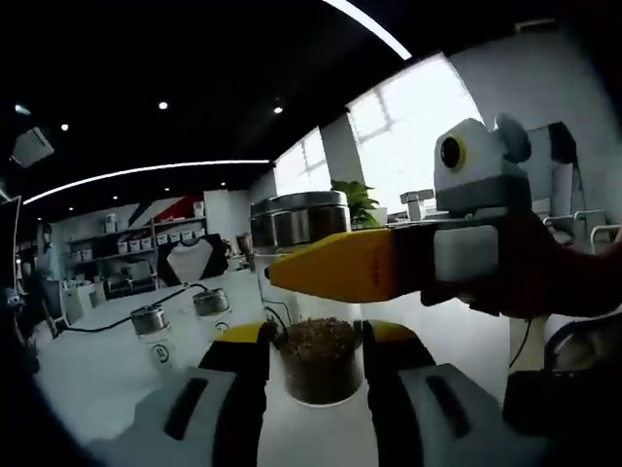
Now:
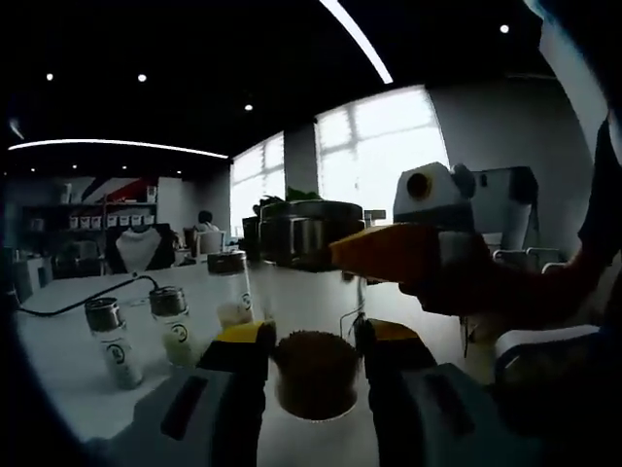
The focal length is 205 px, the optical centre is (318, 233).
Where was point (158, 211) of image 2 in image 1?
[208, 224]
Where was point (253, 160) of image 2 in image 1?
[294, 159]
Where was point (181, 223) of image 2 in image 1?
[232, 231]
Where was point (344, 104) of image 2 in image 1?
[371, 88]
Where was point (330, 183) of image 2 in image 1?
[372, 170]
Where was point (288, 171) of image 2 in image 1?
[330, 165]
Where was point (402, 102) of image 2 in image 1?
[428, 75]
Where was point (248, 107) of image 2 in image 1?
[277, 110]
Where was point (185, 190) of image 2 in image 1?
[232, 199]
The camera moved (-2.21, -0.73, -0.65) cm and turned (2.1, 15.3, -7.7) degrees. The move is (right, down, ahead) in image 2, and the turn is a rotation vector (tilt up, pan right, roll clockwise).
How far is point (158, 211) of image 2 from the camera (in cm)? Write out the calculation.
In image 1: (208, 224)
Lens distortion: too large to triangulate
Depth ~ 368.2 cm
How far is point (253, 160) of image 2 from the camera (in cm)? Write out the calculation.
In image 1: (294, 159)
Lens distortion: too large to triangulate
Depth ~ 366.2 cm
